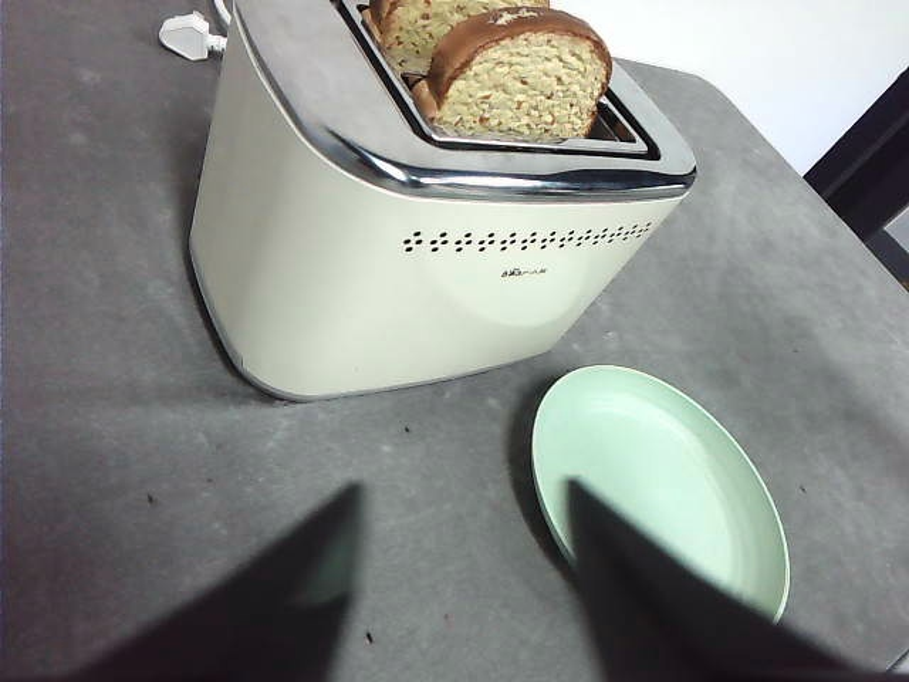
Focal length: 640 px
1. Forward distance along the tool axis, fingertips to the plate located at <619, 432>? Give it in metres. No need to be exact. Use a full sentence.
Measured along the approach axis, the fingertips are short of the plate located at <619, 432> by 0.32 metres.
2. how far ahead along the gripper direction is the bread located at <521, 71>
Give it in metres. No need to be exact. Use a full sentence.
Ignoring sideways offset, the bread located at <521, 71> is ahead of the fingertips along the approach axis by 0.22 metres.
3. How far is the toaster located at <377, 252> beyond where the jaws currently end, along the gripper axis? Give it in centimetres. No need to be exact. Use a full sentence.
The remaining forward travel before the fingers are even with the toaster located at <377, 252> is 17 centimetres.
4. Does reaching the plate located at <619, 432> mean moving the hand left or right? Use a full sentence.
With respect to the fingers, the plate located at <619, 432> is located on the right.
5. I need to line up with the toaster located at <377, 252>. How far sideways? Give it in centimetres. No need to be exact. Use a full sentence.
The left-right offset of the toaster located at <377, 252> with respect to the end effector is 4 centimetres left.
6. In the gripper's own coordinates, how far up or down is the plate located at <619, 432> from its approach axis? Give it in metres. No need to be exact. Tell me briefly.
The gripper should go 0.16 metres down.
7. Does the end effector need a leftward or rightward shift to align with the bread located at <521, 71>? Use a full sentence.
The lateral correction needed for the bread located at <521, 71> is to the right.
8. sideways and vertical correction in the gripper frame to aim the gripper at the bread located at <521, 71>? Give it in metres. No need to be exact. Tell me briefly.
The gripper should go 0.02 metres right and 0.08 metres up.
